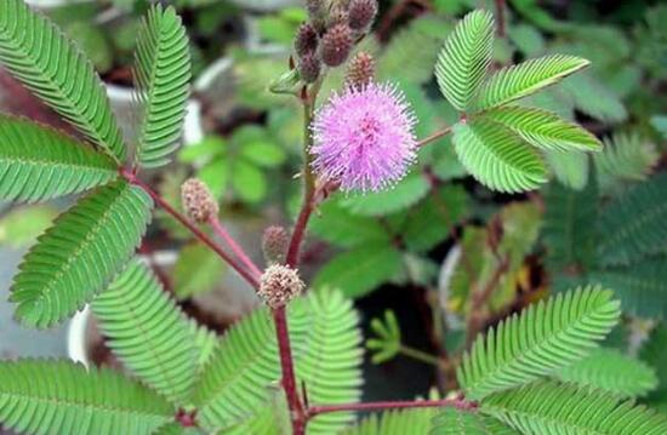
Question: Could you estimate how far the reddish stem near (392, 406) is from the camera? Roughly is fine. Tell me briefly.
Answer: The depth is 373 millimeters.

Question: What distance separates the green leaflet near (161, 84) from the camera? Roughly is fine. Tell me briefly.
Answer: The depth is 348 millimeters.

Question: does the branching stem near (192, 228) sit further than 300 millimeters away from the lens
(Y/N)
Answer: Y

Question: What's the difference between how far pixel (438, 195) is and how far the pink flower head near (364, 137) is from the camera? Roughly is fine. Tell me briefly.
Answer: Around 198 millimeters deeper.

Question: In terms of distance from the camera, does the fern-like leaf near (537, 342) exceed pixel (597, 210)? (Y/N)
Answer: N

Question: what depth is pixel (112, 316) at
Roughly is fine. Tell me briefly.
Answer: I'd say 406 millimeters.

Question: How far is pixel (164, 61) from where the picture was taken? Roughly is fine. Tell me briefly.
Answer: Depth: 347 millimeters.

